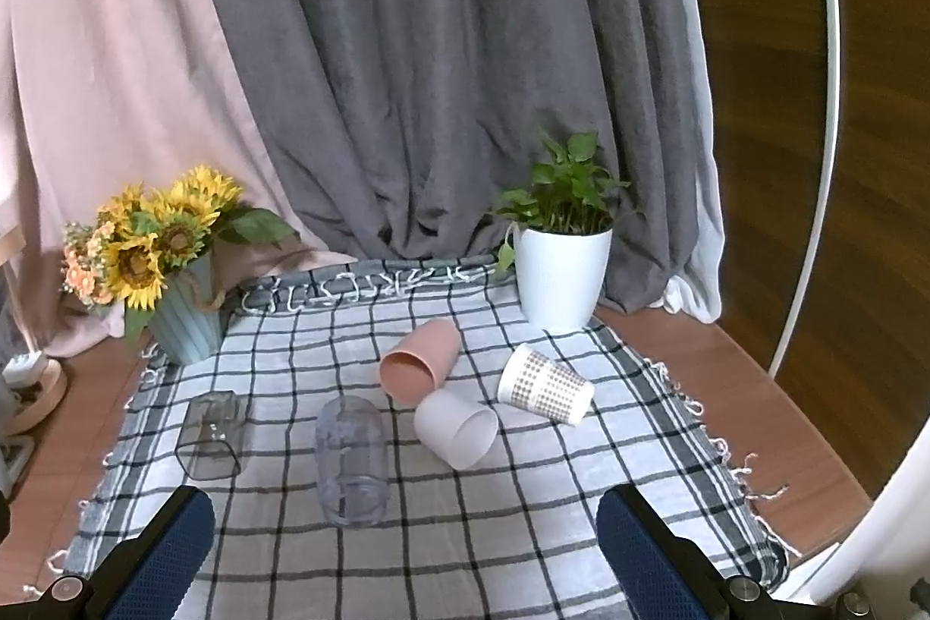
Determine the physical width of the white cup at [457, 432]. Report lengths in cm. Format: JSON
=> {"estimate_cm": 8.6}
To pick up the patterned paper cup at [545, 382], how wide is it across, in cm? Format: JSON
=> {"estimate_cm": 6.2}
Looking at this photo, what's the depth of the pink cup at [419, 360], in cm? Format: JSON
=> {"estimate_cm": 56.3}
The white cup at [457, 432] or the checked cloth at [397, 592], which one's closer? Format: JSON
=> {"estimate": "checked cloth"}
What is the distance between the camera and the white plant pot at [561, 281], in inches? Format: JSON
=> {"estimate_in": 23.3}
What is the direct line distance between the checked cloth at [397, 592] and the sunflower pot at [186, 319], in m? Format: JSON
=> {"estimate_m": 0.473}
